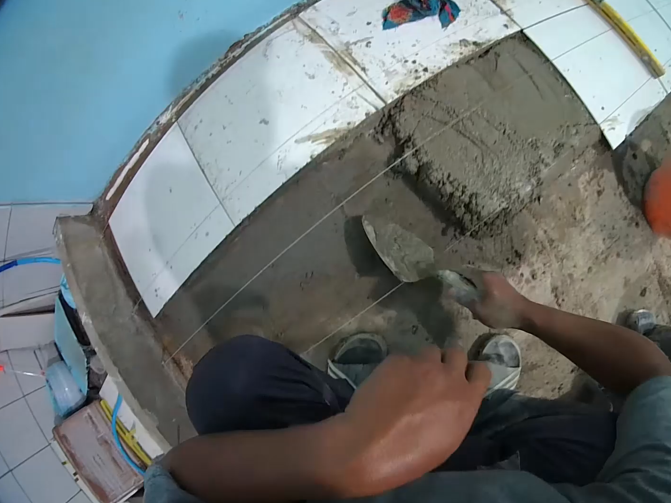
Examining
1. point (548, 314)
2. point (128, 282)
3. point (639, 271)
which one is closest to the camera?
point (548, 314)

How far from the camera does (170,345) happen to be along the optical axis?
0.743 m

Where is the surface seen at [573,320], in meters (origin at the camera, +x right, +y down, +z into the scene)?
(0.310, 0.092, 0.284)

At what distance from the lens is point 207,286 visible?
0.658 meters

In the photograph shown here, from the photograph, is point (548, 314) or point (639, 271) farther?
point (639, 271)

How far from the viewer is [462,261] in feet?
1.809

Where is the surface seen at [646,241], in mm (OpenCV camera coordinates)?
(772, -30, 422)

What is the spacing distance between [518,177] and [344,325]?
470 millimetres

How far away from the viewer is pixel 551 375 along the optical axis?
519 mm

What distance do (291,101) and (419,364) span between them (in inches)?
21.90

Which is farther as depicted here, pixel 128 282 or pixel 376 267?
pixel 128 282

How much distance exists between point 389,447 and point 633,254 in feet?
2.462

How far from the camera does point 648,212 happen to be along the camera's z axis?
0.407 m

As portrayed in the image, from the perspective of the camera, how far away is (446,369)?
196 millimetres

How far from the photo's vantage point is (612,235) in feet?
1.488

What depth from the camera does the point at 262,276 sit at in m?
0.647

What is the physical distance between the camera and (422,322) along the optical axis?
584 mm

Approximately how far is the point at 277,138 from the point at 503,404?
0.692 meters

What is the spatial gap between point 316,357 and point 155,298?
0.461 m

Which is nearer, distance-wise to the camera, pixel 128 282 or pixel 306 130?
pixel 306 130

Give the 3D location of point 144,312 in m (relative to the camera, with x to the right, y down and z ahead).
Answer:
(-0.599, 0.183, 0.756)

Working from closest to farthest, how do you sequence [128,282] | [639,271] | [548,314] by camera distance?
1. [548,314]
2. [639,271]
3. [128,282]

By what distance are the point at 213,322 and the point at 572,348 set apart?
0.750 metres
